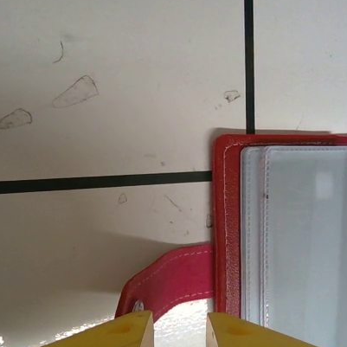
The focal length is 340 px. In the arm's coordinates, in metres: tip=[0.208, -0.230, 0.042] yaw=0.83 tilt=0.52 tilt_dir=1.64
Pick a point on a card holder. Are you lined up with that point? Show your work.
Card holder: at (227, 219)
Going straight down, the gripper lands at: (148, 293)
Gap right in the image ≈ 0.031 m
Gap up in the image ≈ 0.026 m
Image right, in the arm's axes = (cos(yaw), sin(yaw)) = (cos(0.83), sin(0.83)) = (0.675, 0.738)
Image up, in the arm's axes = (-sin(yaw), cos(yaw)) = (-0.738, 0.675)
Move = gap right · image right + gap up · image up = 0.031 · (0.675, 0.738) + 0.026 · (-0.738, 0.675) = (0.002, 0.040) m
Goal = tip + move = (0.208, -0.230) + (0.002, 0.040) = (0.210, -0.190) m
Length of the move = √(0.002² + 0.040²) = 0.040 m
Lined up (within 0.02 m)? 0.040 ≥ 0.02, so no
